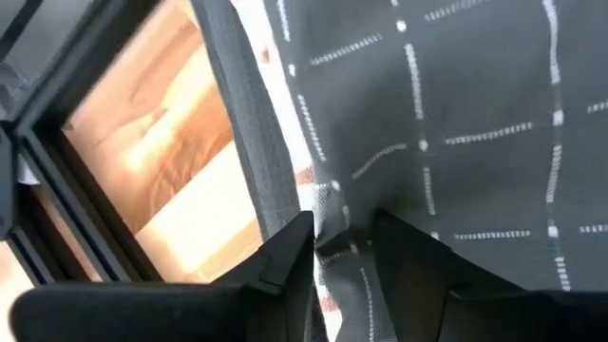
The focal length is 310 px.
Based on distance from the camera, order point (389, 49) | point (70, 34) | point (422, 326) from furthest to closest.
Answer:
1. point (70, 34)
2. point (389, 49)
3. point (422, 326)

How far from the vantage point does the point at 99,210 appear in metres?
0.200

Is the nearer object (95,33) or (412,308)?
(412,308)

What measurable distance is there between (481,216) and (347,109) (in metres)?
0.058

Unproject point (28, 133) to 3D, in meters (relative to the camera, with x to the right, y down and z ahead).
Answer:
(-0.180, -0.028, 0.198)

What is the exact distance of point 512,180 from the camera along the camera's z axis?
98mm

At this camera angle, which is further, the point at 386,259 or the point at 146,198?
the point at 146,198

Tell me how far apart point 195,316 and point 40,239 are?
0.793 ft

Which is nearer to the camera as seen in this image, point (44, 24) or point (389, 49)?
point (389, 49)

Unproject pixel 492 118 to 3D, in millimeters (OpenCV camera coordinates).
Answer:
(58, -18, 95)

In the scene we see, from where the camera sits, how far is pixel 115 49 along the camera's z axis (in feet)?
0.629

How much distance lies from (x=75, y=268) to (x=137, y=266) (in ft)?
0.161

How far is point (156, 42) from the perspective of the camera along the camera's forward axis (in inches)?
7.24

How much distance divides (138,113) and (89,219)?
7.3cm

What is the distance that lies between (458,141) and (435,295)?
0.187 feet

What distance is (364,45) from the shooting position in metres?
0.099

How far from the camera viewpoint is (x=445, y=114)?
99mm

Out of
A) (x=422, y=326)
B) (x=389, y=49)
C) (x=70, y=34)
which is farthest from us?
(x=70, y=34)

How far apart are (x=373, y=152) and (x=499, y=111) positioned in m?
0.040

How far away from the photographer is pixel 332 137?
10.8 cm

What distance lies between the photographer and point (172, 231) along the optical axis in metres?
0.193

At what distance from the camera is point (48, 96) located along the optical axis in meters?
0.195

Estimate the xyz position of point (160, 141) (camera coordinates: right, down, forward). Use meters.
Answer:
(-0.091, -0.022, 0.190)
